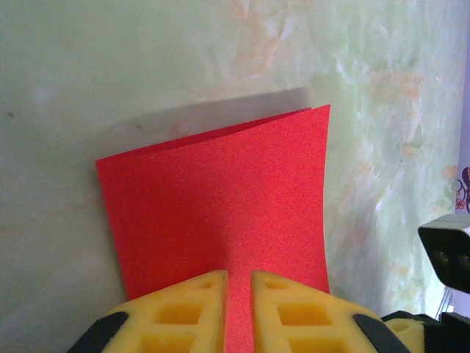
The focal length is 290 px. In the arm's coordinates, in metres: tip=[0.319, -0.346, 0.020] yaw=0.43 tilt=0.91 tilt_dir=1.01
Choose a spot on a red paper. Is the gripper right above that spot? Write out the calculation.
Red paper: at (229, 198)
Spot straight below the gripper: (228, 263)
Offset right in the picture ≈ -0.001 m
Offset up in the picture ≈ 0.022 m
Picture right, in the arm's axes = (cos(yaw), sin(yaw)) = (cos(0.43), sin(0.43)) = (0.909, 0.417)
Picture up, in the arm's axes = (-sin(yaw), cos(yaw)) = (-0.417, 0.909)
Move = offset right × picture right + offset up × picture up = -0.001 × (0.909, 0.417) + 0.022 × (-0.417, 0.909) = (-0.010, 0.020) m
Goal = tip + move = (0.319, -0.346) + (-0.010, 0.020) = (0.309, -0.326) m
Length of the move = √((-0.010)² + 0.020²) = 0.022 m
Lined up (within 0.02 m)? 0.022 ≥ 0.02, so no
